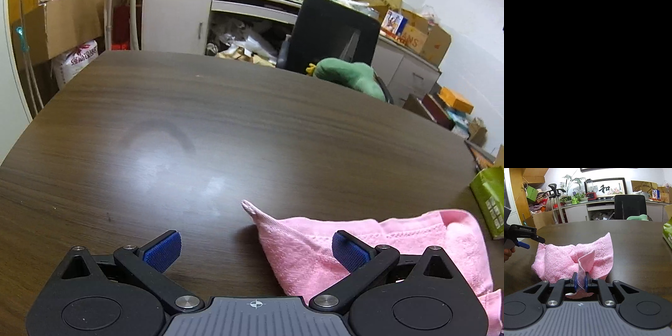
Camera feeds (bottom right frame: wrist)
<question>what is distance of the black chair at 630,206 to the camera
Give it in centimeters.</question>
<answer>110.9</answer>
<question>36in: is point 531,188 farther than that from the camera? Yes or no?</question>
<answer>Yes</answer>
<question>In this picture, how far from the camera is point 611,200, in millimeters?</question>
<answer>1359</answer>
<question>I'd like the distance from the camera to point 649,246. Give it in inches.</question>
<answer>10.5</answer>
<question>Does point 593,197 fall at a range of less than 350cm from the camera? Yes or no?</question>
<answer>Yes</answer>
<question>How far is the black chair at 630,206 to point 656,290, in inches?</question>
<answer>49.9</answer>
